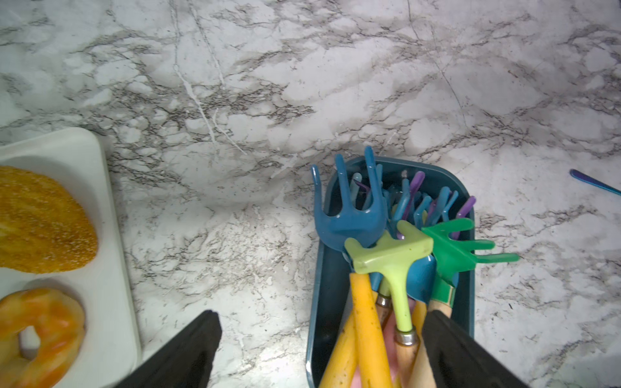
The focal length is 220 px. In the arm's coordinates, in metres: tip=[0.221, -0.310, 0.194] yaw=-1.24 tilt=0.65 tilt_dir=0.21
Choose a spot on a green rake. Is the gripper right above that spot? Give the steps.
Green rake: pixel (454, 248)
Spot straight below the gripper: (304, 266)
Offset right in the picture ≈ 0.130 m
Offset up in the picture ≈ 0.024 m
Picture right, in the arm's axes = (cos(yaw), sin(yaw)) = (cos(-1.24), sin(-1.24)) = (0.325, -0.946)
Picture up, in the arm's axes = (-sin(yaw), cos(yaw)) = (0.946, 0.325)
Move = offset right · picture right + offset up · picture up = 0.130 · (0.325, -0.946) + 0.024 · (0.946, 0.325) = (0.065, -0.115) m
New position = tip + move = (0.221, -0.310) + (0.065, -0.115) = (0.286, -0.425) m
Length of the move = √(0.065² + (-0.115)²) = 0.132 m
Lined up (within 0.02 m)? 0.132 ≥ 0.02, so no
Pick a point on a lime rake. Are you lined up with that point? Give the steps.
Lime rake: pixel (389, 252)
Spot straight below the gripper: (304, 266)
Offset right in the picture ≈ 0.069 m
Offset up in the picture ≈ 0.023 m
Picture right, in the arm's axes = (cos(yaw), sin(yaw)) = (cos(-1.24), sin(-1.24)) = (0.325, -0.946)
Picture up, in the arm's axes = (-sin(yaw), cos(yaw)) = (0.946, 0.325)
Move = offset right · picture right + offset up · picture up = 0.069 · (0.325, -0.946) + 0.023 · (0.946, 0.325) = (0.044, -0.058) m
New position = tip + move = (0.221, -0.310) + (0.044, -0.058) = (0.265, -0.368) m
Length of the move = √(0.044² + (-0.058)²) = 0.073 m
Lined up (within 0.02 m)? 0.073 ≥ 0.02, so no
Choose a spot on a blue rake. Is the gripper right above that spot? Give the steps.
Blue rake: pixel (353, 215)
Spot straight below the gripper: (304, 266)
Offset right in the picture ≈ 0.045 m
Offset up in the picture ≈ 0.053 m
Picture right, in the arm's axes = (cos(yaw), sin(yaw)) = (cos(-1.24), sin(-1.24)) = (0.325, -0.946)
Picture up, in the arm's axes = (-sin(yaw), cos(yaw)) = (0.946, 0.325)
Move = offset right · picture right + offset up · picture up = 0.045 · (0.325, -0.946) + 0.053 · (0.946, 0.325) = (0.065, -0.025) m
New position = tip + move = (0.221, -0.310) + (0.065, -0.025) = (0.286, -0.335) m
Length of the move = √(0.065² + (-0.025)²) = 0.070 m
Lined up (within 0.02 m)? 0.070 ≥ 0.02, so no
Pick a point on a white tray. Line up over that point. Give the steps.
White tray: pixel (77, 148)
Spot straight below the gripper: (304, 266)
Offset right in the picture ≈ -0.292 m
Offset up in the picture ≈ 0.144 m
Picture right, in the arm's axes = (cos(yaw), sin(yaw)) = (cos(-1.24), sin(-1.24)) = (0.325, -0.946)
Picture up, in the arm's axes = (-sin(yaw), cos(yaw)) = (0.946, 0.325)
Move = offset right · picture right + offset up · picture up = -0.292 · (0.325, -0.946) + 0.144 · (0.946, 0.325) = (0.041, 0.323) m
New position = tip + move = (0.221, -0.310) + (0.041, 0.323) = (0.262, 0.013) m
Length of the move = √(0.041² + 0.323²) = 0.326 m
Lined up before the move (within 0.02 m)? 0.326 ≥ 0.02, so no
